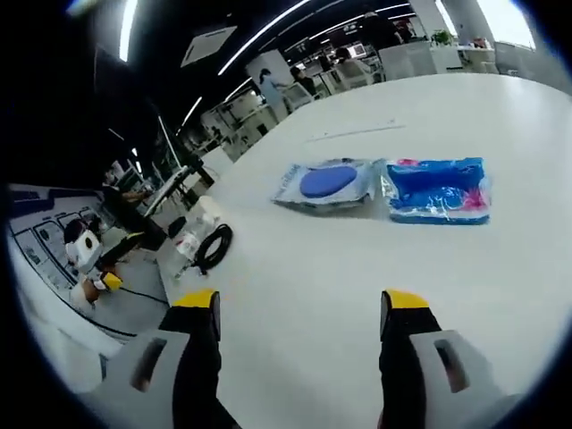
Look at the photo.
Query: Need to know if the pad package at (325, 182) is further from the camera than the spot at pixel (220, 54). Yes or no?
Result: No.
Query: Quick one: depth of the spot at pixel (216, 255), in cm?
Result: It's 33 centimeters away.
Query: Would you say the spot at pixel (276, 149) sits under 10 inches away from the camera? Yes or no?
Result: No.
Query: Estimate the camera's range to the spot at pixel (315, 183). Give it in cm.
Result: Estimated at 32 centimeters.
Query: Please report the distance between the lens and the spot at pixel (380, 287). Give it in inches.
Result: It's roughly 6 inches from the lens.
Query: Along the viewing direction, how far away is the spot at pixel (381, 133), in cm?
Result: It's 36 centimeters away.
